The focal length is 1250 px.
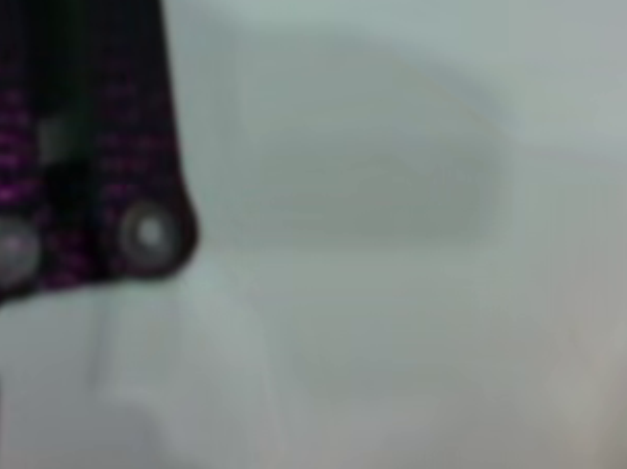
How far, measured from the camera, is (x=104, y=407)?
244 mm

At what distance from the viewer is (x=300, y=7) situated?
0.31 metres

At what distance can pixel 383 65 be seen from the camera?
31.2 cm

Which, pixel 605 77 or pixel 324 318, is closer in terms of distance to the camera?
pixel 324 318

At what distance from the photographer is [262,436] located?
0.827 ft

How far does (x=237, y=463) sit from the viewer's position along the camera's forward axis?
0.25 meters

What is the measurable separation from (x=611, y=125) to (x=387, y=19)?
0.06 m

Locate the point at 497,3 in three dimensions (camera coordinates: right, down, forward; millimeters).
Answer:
(50, -62, 338)

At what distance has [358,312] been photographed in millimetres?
273

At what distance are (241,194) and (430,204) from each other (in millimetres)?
46

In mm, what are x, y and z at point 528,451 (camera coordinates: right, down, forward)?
(45, 45, 270)

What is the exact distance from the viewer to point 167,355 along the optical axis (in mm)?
254

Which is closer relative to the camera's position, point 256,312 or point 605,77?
point 256,312

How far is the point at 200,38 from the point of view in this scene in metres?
0.30

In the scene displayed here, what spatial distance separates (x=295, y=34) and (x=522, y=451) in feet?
0.37

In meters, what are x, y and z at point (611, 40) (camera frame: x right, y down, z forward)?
(0.081, -0.053, 0.344)

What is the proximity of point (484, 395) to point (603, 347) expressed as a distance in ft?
0.11

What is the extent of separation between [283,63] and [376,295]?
0.210ft

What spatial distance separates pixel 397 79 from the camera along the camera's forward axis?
312 millimetres
